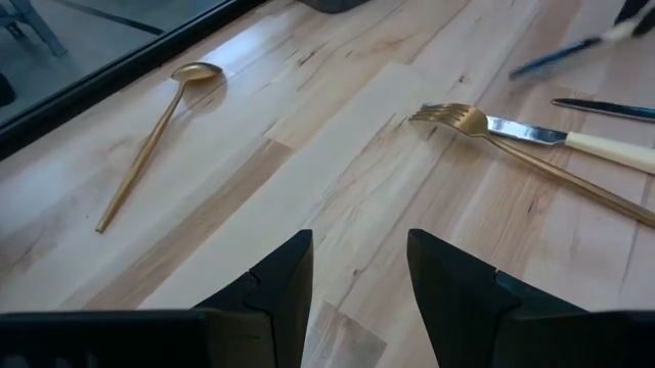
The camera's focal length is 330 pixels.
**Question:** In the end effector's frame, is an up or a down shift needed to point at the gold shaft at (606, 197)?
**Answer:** down

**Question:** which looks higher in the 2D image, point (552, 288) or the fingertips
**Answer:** the fingertips

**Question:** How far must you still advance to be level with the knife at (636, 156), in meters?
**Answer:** 0.119 meters

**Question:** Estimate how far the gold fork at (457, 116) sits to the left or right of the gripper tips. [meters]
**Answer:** 0.084 meters to the right

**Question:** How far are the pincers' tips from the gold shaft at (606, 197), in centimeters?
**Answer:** 19.3 centimeters

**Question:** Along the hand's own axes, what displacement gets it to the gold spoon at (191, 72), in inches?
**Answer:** 5.9 inches to the left, 2.0 inches up, 9.8 inches forward

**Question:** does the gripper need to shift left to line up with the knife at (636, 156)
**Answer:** no

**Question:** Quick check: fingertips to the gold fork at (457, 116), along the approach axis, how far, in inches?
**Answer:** 6.1 inches

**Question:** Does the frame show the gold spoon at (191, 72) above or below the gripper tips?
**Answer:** above

